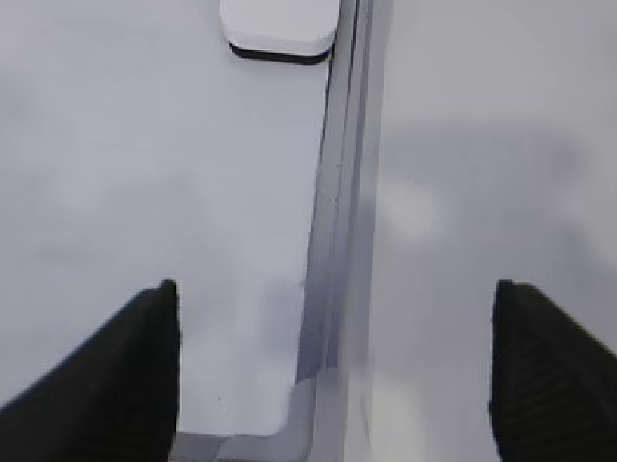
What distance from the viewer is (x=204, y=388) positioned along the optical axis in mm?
299

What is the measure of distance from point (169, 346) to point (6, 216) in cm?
25.2

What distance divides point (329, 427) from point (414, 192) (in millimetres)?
123

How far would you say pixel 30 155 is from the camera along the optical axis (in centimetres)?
35.1

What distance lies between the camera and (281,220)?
338mm

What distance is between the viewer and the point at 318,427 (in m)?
0.291

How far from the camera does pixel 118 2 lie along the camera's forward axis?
400 millimetres

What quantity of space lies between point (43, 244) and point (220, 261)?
7.9 centimetres

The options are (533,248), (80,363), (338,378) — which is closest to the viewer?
(80,363)

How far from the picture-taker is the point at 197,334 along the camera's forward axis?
0.310 meters

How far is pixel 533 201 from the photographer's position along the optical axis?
356 millimetres

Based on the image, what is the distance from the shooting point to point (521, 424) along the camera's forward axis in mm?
105

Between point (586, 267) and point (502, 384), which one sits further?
point (586, 267)

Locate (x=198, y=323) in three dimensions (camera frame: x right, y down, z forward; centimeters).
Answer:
(-4.6, 3.9, 31.2)

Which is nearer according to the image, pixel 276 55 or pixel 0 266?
pixel 0 266

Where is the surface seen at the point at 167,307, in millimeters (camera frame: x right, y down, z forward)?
(-21, 11, 110)

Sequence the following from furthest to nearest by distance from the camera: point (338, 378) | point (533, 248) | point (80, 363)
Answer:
point (533, 248) > point (338, 378) > point (80, 363)

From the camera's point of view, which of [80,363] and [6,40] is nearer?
[80,363]

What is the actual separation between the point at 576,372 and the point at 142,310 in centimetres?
5.9

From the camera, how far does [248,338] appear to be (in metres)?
0.309

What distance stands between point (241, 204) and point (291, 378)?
0.087 metres

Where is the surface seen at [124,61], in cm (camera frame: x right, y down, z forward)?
(-9.6, -8.9, 38.0)

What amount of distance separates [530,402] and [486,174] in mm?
273
